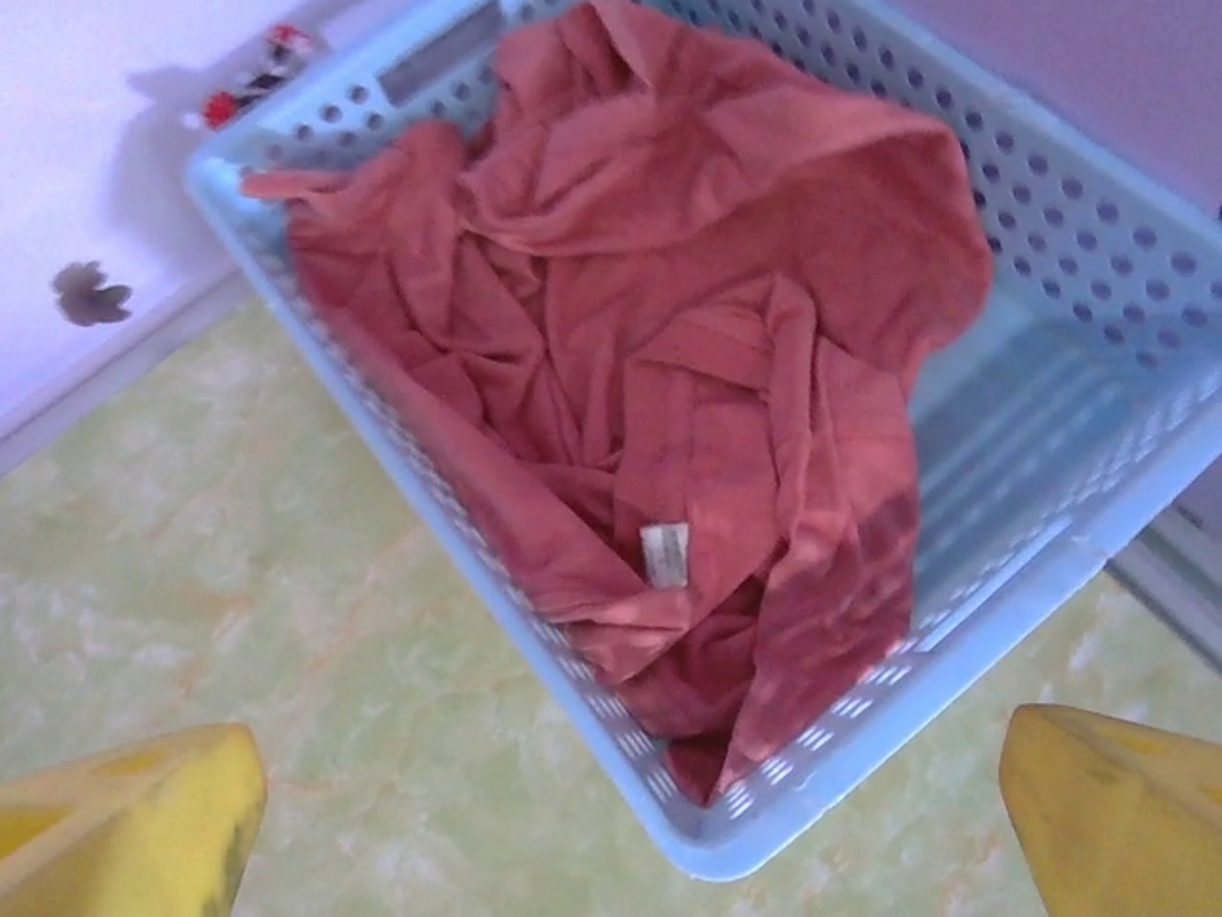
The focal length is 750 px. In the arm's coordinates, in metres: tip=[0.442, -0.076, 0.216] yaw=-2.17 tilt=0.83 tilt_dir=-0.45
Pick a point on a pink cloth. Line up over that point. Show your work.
Pink cloth: pixel (655, 304)
Going straight down, the gripper lands at: (716, 754)
Gap right in the picture ≈ -0.015 m
Gap up in the picture ≈ 0.189 m
Picture right, in the arm's axes = (cos(yaw), sin(yaw)) = (cos(-2.17), sin(-2.17)) = (-0.564, -0.826)
Picture up, in the arm's axes = (-sin(yaw), cos(yaw)) = (0.826, -0.564)
Move = gap right · picture right + gap up · picture up = -0.015 · (-0.564, -0.826) + 0.189 · (0.826, -0.564) = (0.165, -0.094) m
Target = tip + move = (0.442, -0.076) + (0.165, -0.094) = (0.607, -0.170) m
Distance to move = √(0.165² + (-0.094)²) = 0.190 m
Already lined up (within 0.02 m)? 0.190 ≥ 0.02, so no
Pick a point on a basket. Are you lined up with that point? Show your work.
Basket: pixel (1066, 419)
Going straight down, the gripper lands at: (716, 754)
Gap right in the picture ≈ 0.147 m
Gap up in the picture ≈ 0.122 m
Picture right, in the arm's axes = (cos(yaw), sin(yaw)) = (cos(-2.17), sin(-2.17)) = (-0.564, -0.826)
Picture up, in the arm's axes = (-sin(yaw), cos(yaw)) = (0.826, -0.564)
Move = gap right · picture right + gap up · picture up = 0.147 · (-0.564, -0.826) + 0.122 · (0.826, -0.564) = (0.018, -0.190) m
Target = tip + move = (0.442, -0.076) + (0.018, -0.190) = (0.460, -0.266) m
Distance to move = √(0.018² + (-0.190)²) = 0.191 m
Lined up (within 0.02 m)? 0.191 ≥ 0.02, so no
